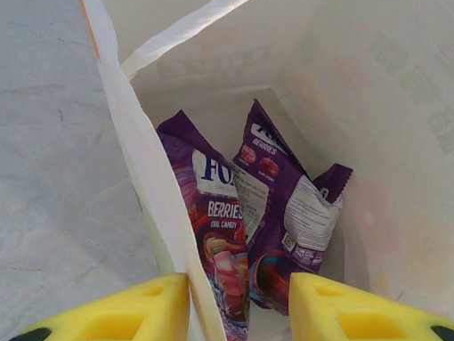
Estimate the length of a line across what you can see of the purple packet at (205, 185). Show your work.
Physical span ~ 14.6 cm
Edge pixels: (182, 112), (248, 316)
Span in the image = sqrt((248 - 182)**2 + (316 - 112)**2) = 214 px
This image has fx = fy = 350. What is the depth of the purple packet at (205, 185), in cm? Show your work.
Depth = focal length * physical span / span in the image = 350 * 14.6 / 214 = 23.9 cm
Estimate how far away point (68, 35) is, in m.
0.349
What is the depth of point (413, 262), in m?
0.207
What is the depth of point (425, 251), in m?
0.196
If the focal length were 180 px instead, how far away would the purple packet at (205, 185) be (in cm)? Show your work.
Depth = focal length * physical span / span in the image = 180 * 14.6 / 214 = 12.3 cm
